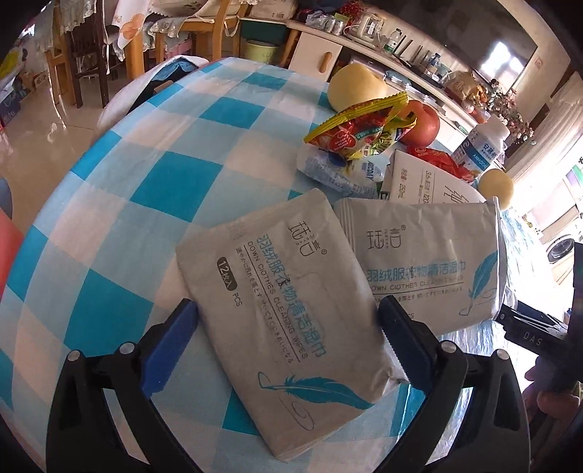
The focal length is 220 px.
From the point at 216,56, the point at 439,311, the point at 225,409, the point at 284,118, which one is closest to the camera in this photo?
the point at 225,409

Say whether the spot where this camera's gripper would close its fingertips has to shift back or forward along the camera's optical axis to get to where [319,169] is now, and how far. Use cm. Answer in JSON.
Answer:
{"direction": "forward", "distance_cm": 3.7}

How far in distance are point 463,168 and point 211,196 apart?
343 millimetres

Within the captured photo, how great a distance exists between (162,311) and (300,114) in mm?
239

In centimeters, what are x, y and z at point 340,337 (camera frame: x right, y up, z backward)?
(2.4, -4.6, -9.4)

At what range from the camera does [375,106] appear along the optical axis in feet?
0.415

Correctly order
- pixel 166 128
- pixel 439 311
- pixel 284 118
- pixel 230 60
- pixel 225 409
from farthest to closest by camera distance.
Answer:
pixel 230 60 > pixel 284 118 > pixel 166 128 > pixel 439 311 > pixel 225 409

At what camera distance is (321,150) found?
170 millimetres

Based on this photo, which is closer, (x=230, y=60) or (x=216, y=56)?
(x=230, y=60)

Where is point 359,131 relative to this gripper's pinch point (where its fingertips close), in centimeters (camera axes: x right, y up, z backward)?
(5.4, 11.5, -1.9)

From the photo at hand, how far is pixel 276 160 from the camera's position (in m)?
0.183

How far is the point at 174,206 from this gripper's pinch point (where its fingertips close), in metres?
0.095

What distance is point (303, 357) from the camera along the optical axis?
0.302 feet

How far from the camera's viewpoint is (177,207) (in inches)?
5.44

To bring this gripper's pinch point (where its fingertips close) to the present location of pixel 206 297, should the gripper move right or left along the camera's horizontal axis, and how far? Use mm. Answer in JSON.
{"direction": "left", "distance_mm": 42}

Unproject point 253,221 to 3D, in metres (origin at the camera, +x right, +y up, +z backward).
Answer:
(-0.019, 0.009, -0.119)

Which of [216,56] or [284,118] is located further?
[216,56]

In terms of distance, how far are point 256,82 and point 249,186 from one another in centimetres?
20.2

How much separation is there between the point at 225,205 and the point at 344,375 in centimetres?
12.7

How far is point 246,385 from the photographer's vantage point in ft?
0.295

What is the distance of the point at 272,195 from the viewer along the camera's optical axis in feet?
0.535

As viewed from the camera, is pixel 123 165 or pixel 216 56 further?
pixel 216 56

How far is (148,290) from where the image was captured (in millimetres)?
108

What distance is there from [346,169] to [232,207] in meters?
0.095

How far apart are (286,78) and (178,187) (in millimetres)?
267

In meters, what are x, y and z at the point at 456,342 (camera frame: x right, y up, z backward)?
(0.152, -0.095, -0.143)

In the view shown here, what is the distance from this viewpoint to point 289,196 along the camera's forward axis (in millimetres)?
167
